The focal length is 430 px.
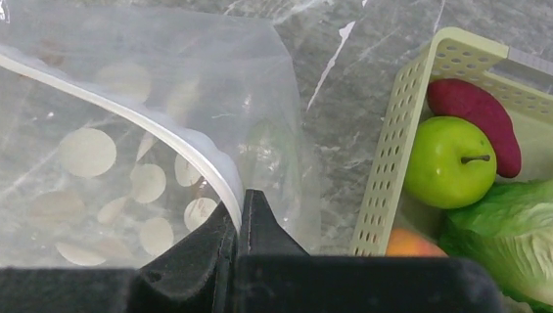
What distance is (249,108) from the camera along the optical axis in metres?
0.381

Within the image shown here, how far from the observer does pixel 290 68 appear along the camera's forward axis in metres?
0.396

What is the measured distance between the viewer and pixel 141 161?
360 millimetres

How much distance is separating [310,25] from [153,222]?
9.14 inches

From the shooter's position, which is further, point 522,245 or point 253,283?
point 522,245

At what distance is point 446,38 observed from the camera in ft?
1.107

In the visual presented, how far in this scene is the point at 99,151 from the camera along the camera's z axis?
0.357 metres

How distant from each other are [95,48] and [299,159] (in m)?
0.204

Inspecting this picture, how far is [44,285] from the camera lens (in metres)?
0.033

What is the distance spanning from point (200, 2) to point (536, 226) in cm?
32.9

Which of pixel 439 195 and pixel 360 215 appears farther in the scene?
pixel 360 215

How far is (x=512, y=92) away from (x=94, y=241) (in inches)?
15.60

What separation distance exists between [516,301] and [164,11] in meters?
0.430

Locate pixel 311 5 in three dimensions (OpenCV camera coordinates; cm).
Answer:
(3.3, -14.6, 40.6)

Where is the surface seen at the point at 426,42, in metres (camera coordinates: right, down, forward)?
(0.149, -0.114, 0.425)

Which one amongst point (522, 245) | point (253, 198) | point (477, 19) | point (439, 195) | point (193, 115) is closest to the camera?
point (253, 198)

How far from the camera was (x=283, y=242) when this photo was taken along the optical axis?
0.312 feet

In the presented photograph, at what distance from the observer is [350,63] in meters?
0.409

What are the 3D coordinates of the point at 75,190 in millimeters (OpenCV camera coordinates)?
(-170, 28, 353)

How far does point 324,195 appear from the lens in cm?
39.5

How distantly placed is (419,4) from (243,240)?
0.402 m

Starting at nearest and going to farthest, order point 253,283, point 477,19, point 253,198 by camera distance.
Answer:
point 253,283 < point 253,198 < point 477,19

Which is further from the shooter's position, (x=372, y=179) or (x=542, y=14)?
(x=542, y=14)
